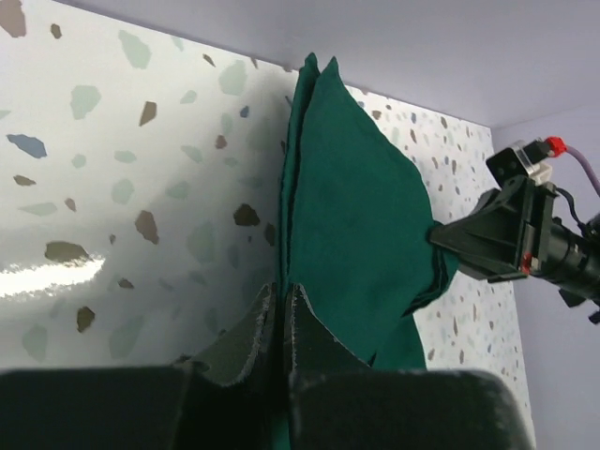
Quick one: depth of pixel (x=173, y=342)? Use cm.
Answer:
Somewhere near 21.4 cm.
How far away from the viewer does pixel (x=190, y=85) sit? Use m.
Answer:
Close to 0.241 m.
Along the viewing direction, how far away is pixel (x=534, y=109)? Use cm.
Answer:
It's roughly 60.0 cm from the lens.
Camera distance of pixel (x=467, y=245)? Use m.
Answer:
That's 0.333 m.
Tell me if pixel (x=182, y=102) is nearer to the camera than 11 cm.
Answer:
No
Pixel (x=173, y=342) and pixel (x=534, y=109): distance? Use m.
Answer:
~0.655 m
